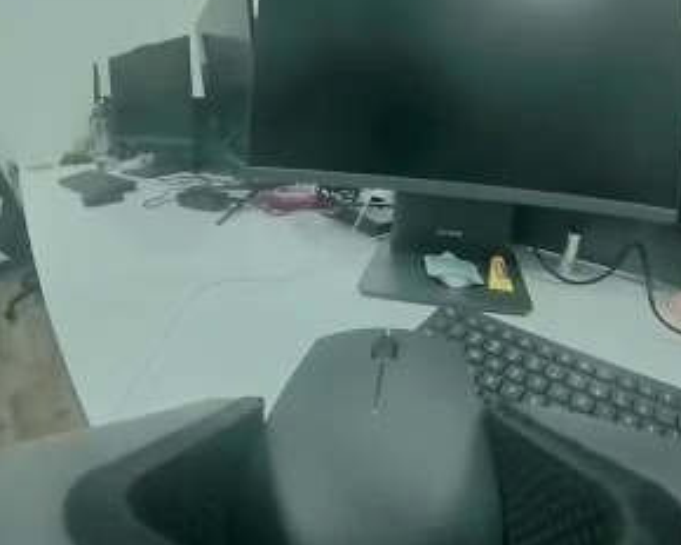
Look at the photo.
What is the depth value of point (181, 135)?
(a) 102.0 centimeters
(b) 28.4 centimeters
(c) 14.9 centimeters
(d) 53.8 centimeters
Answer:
a
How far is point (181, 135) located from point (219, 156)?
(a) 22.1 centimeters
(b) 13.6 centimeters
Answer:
b
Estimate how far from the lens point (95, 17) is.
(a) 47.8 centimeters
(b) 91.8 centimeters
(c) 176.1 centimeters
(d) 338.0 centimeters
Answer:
c
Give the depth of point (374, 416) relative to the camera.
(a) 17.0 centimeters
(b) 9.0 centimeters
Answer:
b
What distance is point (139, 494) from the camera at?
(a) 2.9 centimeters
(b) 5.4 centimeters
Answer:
b
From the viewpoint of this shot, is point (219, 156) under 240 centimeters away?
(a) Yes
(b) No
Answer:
a
